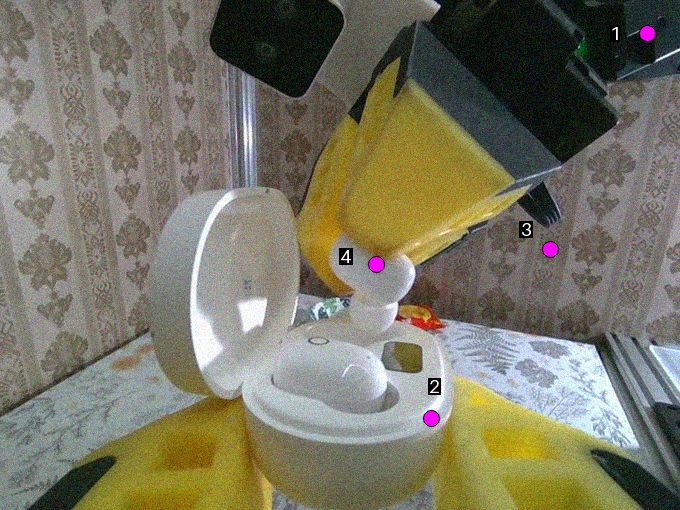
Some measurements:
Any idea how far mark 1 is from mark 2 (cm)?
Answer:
22.2
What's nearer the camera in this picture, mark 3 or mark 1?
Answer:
mark 1
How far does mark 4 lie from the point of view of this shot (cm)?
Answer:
9.5
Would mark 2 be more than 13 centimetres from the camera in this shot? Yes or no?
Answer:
no
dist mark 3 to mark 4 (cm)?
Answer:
72.7
